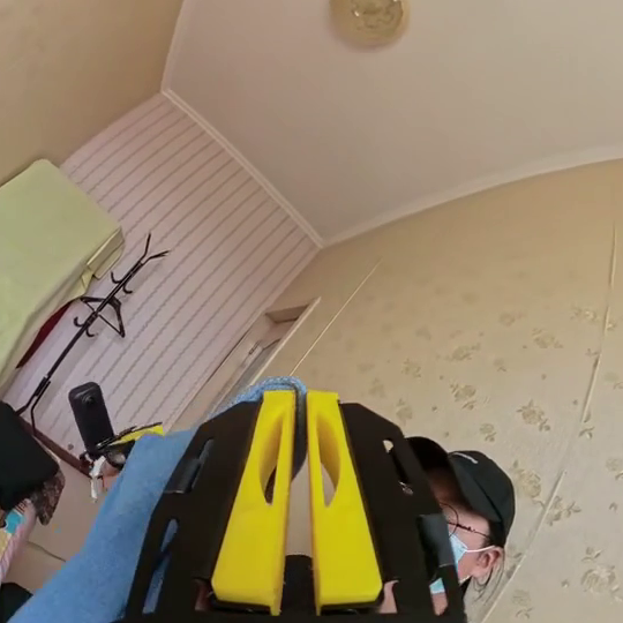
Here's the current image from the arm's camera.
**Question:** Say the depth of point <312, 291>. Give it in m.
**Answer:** 2.881 m.

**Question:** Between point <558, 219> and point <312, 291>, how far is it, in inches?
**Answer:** 78.2 in.

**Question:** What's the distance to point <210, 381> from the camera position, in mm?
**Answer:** 3138 mm.

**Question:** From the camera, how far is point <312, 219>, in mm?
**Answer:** 3614 mm.

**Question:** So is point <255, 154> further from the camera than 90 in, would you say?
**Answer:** Yes.

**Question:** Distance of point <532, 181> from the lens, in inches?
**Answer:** 66.7 in.

